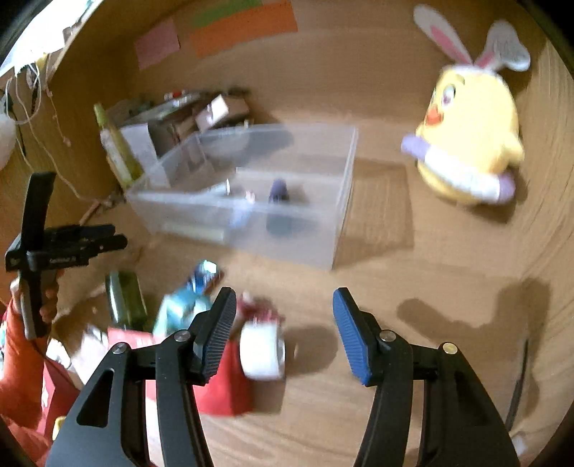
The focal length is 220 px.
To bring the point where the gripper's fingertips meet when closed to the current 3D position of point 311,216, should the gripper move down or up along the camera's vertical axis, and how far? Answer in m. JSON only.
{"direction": "up", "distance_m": 0.051}

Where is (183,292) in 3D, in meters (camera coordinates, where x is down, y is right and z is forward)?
(0.045, -0.082, 0.165)

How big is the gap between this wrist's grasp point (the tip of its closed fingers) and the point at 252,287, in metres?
0.080

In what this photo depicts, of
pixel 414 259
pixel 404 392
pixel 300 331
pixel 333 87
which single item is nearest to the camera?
pixel 404 392

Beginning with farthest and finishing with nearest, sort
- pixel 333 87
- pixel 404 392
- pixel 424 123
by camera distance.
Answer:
pixel 333 87 > pixel 424 123 > pixel 404 392

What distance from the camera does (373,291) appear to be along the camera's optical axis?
0.581 ft

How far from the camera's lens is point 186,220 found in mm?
224

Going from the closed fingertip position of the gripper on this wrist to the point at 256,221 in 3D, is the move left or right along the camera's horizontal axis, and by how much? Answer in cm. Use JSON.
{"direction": "left", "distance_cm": 2.3}

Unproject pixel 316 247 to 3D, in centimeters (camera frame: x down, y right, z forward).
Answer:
(0.8, 2.8, 18.1)

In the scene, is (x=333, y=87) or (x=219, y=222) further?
(x=333, y=87)

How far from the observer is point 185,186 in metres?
0.318

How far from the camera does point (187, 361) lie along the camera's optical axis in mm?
63

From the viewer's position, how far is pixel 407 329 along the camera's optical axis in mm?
148

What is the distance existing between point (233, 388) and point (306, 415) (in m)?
0.057

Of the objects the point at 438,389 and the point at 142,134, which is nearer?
the point at 438,389

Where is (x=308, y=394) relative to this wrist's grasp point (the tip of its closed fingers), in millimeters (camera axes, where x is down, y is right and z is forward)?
(76, 17, 1)

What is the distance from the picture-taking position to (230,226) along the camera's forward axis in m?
0.203

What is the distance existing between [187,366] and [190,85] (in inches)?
19.44

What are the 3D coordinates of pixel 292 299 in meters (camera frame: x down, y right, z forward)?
(0.053, 0.009, 0.188)

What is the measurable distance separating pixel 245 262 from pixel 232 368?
0.119 metres

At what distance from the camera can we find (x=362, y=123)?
0.320 meters

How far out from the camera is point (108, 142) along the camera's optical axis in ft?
0.981

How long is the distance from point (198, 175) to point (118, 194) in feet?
0.813

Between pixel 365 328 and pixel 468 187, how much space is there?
18.2 centimetres

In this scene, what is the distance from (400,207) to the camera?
23.7 centimetres

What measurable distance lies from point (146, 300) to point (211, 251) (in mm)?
98

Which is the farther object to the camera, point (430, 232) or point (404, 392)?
point (430, 232)
